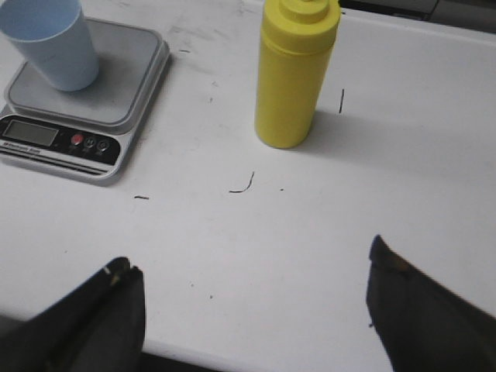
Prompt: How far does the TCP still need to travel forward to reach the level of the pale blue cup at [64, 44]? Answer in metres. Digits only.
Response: 0.269

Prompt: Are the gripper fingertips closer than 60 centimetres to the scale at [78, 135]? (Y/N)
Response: Y.

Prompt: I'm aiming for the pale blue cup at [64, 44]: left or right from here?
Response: left

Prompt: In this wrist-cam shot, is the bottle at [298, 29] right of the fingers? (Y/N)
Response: Y.

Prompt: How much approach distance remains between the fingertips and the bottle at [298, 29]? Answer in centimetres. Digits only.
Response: 21.1

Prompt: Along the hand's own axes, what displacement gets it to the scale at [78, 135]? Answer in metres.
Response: left 0.182, down 0.031, forward 0.297

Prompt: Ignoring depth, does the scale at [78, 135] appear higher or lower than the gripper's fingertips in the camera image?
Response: Higher.

